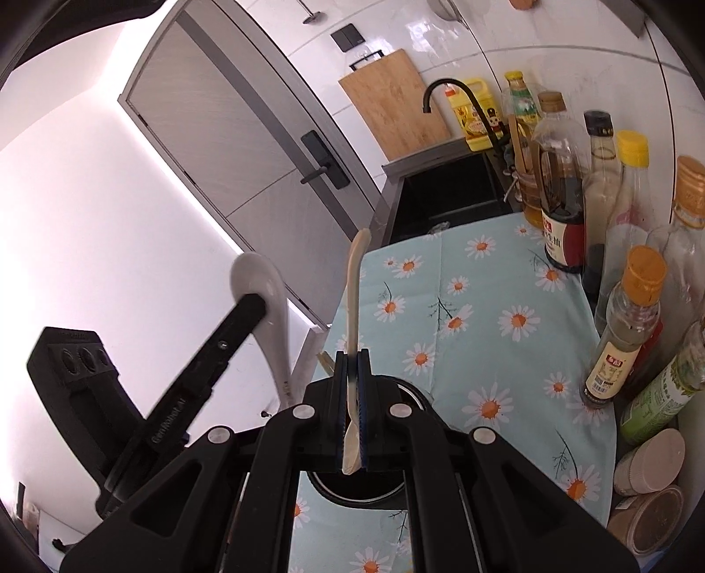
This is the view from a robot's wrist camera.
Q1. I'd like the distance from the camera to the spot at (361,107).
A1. About 0.776 m.

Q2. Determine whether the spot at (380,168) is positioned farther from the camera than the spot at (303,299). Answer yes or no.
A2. No.

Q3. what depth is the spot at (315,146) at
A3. About 0.961 m.

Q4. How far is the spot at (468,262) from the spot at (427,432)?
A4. About 0.443 m.

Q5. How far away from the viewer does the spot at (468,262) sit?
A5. About 0.455 m.

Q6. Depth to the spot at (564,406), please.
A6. About 0.214 m.

